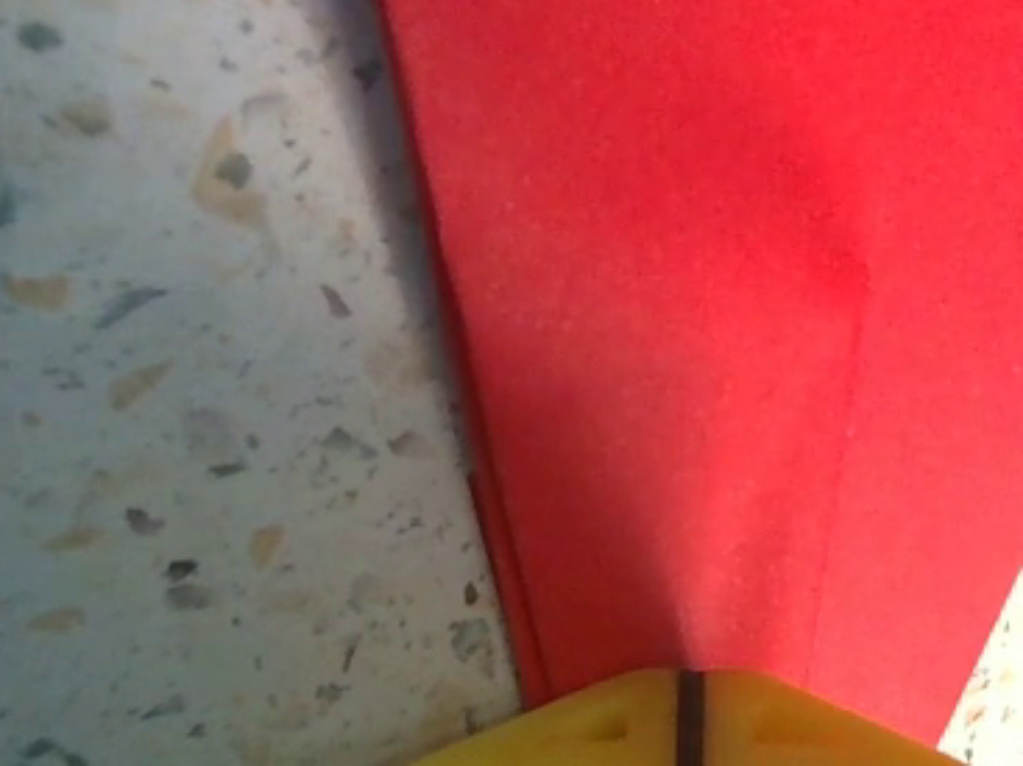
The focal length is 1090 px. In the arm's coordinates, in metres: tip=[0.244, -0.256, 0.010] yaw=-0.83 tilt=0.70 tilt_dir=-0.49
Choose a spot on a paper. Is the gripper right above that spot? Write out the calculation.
Paper: pixel (790, 165)
Going straight down, the gripper lands at: (671, 712)
Gap right in the image ≈ 0.010 m
Gap up in the image ≈ 0.046 m
Image right, in the arm's axes = (cos(yaw), sin(yaw)) = (cos(-0.83), sin(-0.83)) = (0.675, -0.738)
Image up, in the arm's axes = (-sin(yaw), cos(yaw)) = (0.738, 0.675)
Move = gap right × image right + gap up × image up = 0.010 × (0.675, -0.738) + 0.046 × (0.738, 0.675) = (0.041, 0.024) m
New position = tip + move = (0.244, -0.256) + (0.041, 0.024) = (0.285, -0.232) m
Distance to move = √(0.041² + 0.024²) = 0.048 m
Lined up (within 0.02 m)? 0.048 ≥ 0.02, so no
